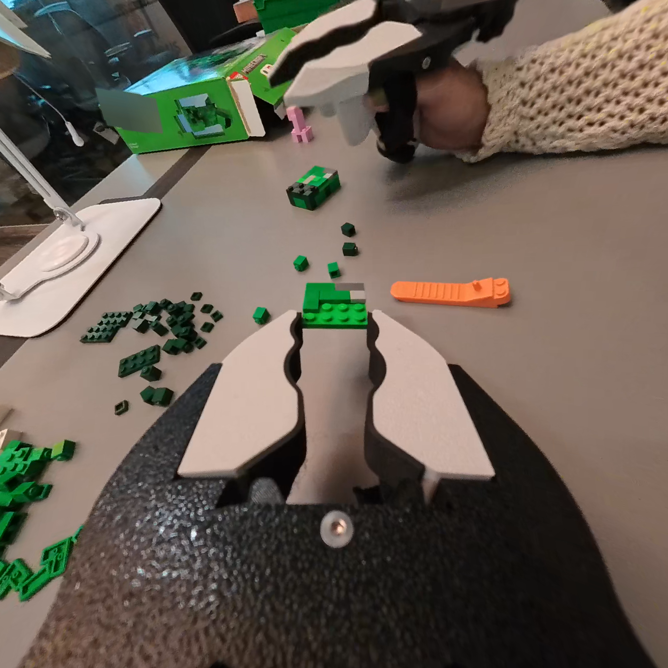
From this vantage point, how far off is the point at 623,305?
161 mm

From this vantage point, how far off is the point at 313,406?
170 mm

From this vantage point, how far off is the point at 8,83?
2033 mm

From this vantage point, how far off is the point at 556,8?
442 mm

